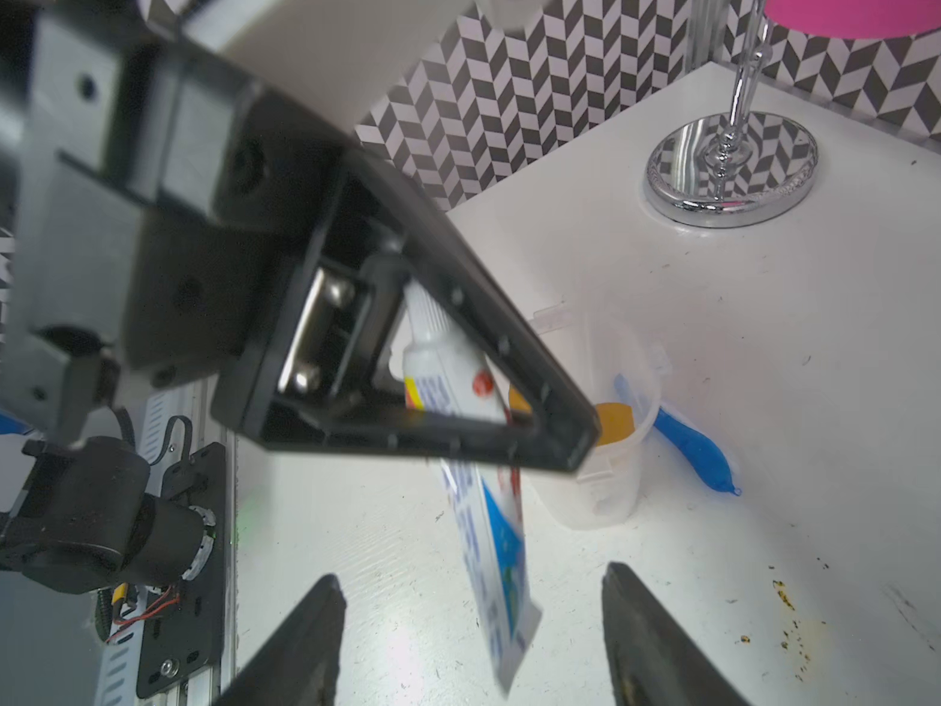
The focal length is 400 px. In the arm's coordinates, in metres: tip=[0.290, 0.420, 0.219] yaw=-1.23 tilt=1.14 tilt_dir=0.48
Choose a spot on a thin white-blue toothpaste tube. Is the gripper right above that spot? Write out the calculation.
Thin white-blue toothpaste tube: pixel (491, 533)
Where the gripper would land: (544, 657)
Error right in the image ≈ 0.008 m, ignoring height (the point only appears left of the landing spot because of the viewpoint)
Error up in the image ≈ 0.014 m
Image right, in the arm's axes = (cos(yaw), sin(yaw)) = (cos(-1.23), sin(-1.23)) = (0.334, -0.942)
Image up, in the arm's axes = (-sin(yaw), cos(yaw)) = (0.942, 0.334)
Move = error right * image right + error up * image up = 0.008 * (0.334, -0.942) + 0.014 * (0.942, 0.334) = (0.016, -0.003) m
Goal = tip + move = (0.290, 0.420) + (0.016, -0.003) = (0.306, 0.417) m
Distance to move = sqrt(0.016^2 + (-0.003)^2) = 0.016 m
Lined up (within 0.02 m)? 0.016 < 0.02, so yes
